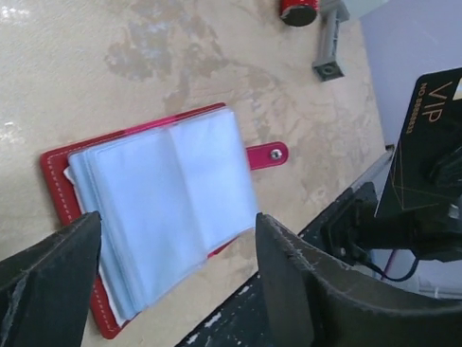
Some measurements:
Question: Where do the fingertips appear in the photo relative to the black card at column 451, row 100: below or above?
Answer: Below

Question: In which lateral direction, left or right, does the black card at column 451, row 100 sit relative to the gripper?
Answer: Right

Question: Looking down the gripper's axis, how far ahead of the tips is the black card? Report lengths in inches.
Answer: 1.8 inches

